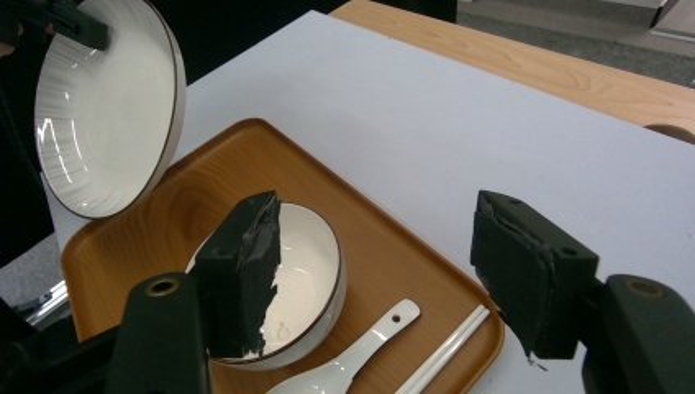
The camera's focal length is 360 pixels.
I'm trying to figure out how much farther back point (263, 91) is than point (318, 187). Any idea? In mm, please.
143
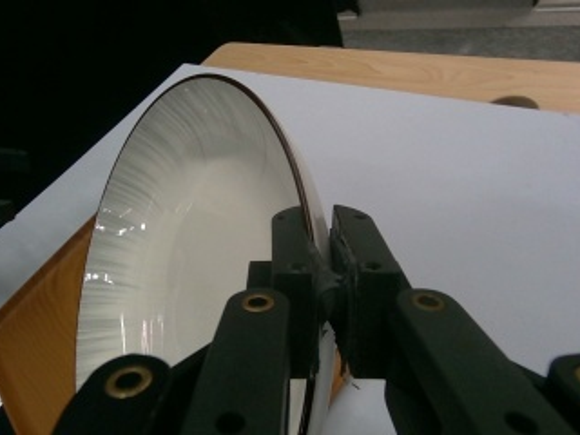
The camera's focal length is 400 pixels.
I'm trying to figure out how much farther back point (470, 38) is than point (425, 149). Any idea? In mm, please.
1127
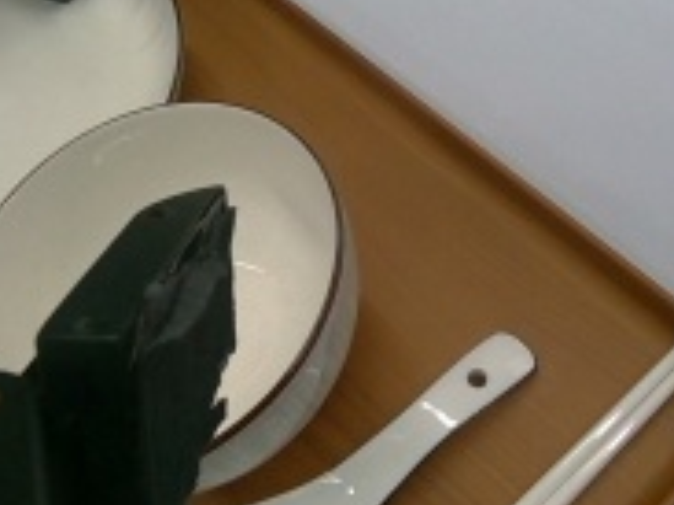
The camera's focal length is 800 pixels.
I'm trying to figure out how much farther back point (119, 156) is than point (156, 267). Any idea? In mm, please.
170
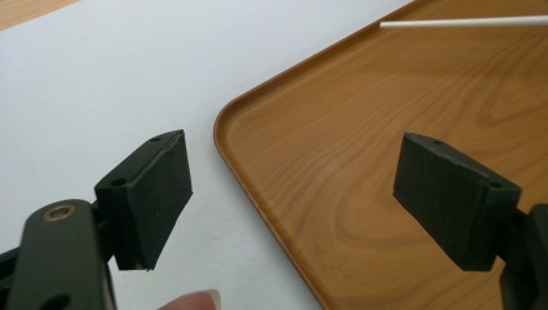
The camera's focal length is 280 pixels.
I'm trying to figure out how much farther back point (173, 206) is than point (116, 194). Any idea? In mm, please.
24
